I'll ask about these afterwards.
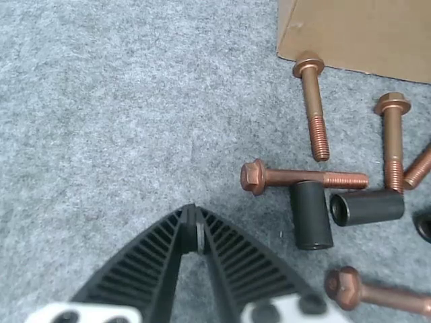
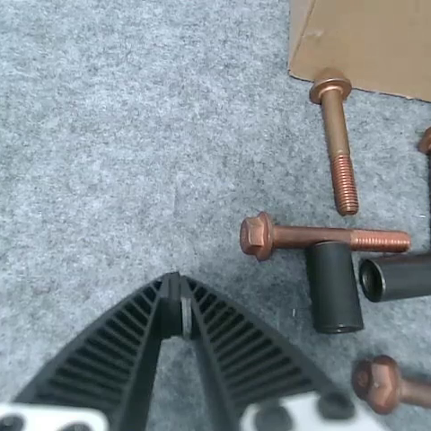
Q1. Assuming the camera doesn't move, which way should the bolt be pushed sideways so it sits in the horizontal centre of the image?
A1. Left.

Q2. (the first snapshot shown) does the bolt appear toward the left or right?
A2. Right.

